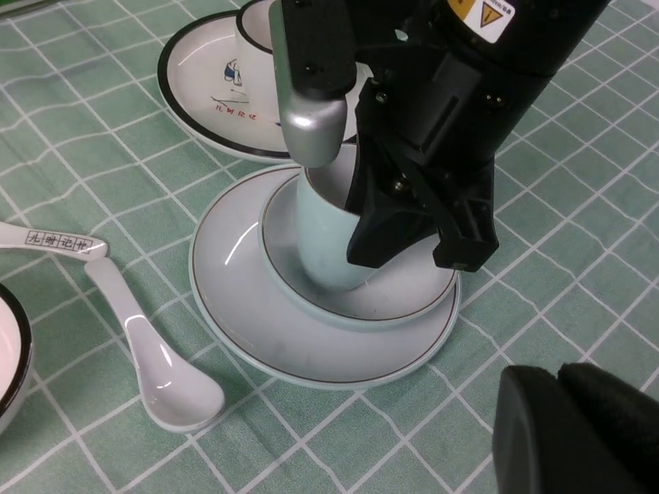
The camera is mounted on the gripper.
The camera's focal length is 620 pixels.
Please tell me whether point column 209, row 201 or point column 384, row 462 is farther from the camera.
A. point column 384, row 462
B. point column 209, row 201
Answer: B
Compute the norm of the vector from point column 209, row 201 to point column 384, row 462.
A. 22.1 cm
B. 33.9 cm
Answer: A
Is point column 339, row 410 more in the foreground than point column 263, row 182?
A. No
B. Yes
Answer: B
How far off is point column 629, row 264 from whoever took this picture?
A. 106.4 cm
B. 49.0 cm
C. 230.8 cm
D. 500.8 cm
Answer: B
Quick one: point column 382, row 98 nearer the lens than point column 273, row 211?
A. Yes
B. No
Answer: A
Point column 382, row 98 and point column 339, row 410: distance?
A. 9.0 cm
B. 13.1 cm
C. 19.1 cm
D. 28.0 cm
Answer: C
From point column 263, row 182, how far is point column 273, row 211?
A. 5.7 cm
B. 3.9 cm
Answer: A
